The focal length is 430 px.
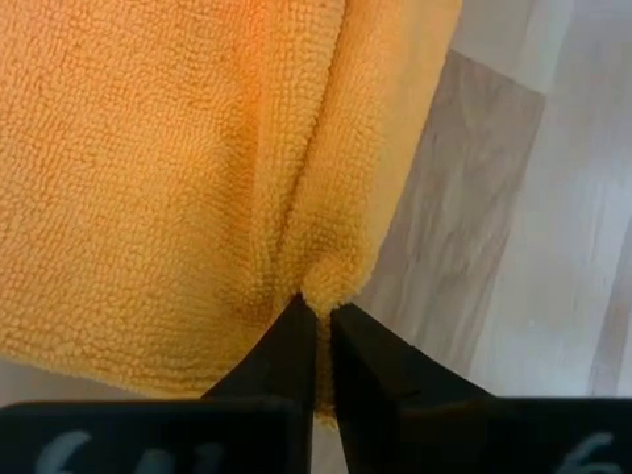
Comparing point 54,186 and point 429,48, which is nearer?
point 54,186

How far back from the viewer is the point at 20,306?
0.09 metres

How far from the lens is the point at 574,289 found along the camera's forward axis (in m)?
0.15

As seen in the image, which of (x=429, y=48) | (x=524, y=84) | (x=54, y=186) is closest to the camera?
(x=54, y=186)

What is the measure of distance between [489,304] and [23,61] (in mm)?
150

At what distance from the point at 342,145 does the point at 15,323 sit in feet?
0.29

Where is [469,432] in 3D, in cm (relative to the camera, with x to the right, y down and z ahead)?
(1.4, 1.8, 4.1)

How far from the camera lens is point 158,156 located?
4.21 inches

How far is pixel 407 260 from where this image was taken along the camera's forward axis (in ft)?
0.44

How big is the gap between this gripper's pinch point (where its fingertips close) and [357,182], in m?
0.04

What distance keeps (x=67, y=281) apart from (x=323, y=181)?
6.6cm

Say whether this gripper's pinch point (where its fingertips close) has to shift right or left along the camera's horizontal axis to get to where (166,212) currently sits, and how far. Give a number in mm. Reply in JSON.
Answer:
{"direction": "left", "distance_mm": 38}

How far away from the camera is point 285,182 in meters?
0.11

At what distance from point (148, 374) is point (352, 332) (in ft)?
0.17

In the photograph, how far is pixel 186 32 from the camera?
112 mm

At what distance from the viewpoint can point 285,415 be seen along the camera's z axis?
0.113 feet

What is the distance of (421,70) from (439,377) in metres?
0.09

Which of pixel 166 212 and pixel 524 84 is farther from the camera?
pixel 524 84

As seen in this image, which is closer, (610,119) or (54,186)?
(54,186)

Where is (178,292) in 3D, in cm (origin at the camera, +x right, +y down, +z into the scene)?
(-3.5, 1.4, 10.4)

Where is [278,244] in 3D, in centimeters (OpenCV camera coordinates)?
(-1.0, 0.2, 10.8)

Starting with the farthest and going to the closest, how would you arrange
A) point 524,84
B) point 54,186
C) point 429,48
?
point 524,84 > point 429,48 > point 54,186

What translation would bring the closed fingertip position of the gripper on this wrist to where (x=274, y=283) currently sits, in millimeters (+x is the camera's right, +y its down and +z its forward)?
(-11, -8, -2)

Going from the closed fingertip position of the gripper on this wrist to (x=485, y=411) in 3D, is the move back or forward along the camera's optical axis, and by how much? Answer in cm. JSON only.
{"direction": "back", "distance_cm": 7.2}

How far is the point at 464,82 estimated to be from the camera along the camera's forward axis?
142 millimetres

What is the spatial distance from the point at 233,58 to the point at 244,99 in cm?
1.2

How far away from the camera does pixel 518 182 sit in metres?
0.15
